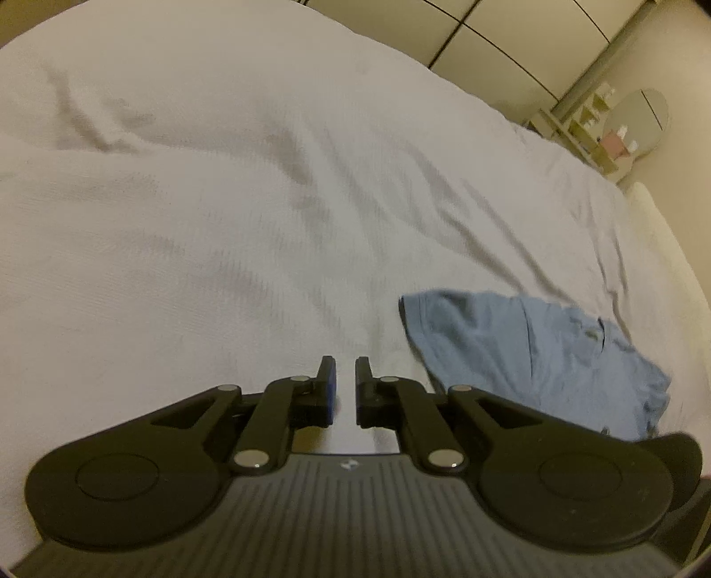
what is distance of the spot at x=197, y=227 to the camera
Answer in meters. 0.189
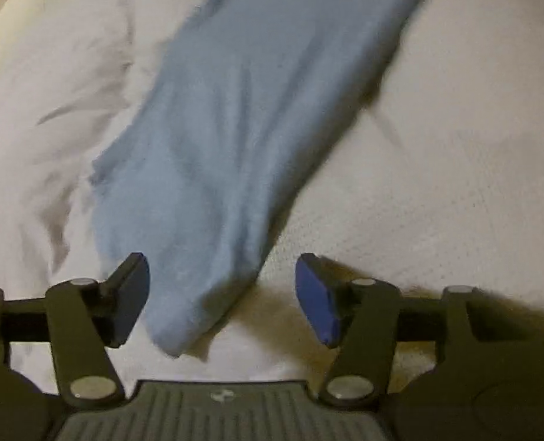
what is distance of the spot at x=309, y=299 to the camera
Answer in meters. 0.125
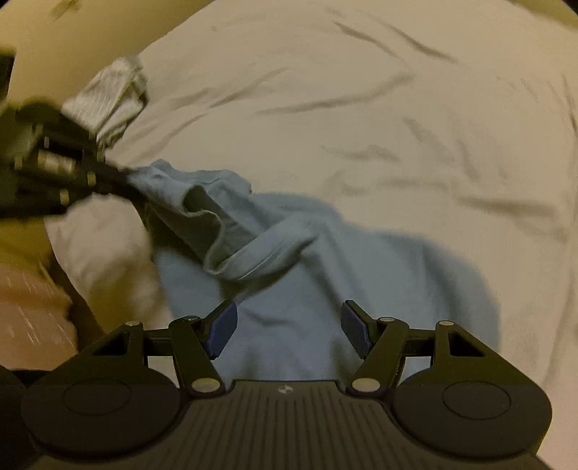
what is distance of the spot at x=486, y=318 to the camera
Answer in meters. 0.175
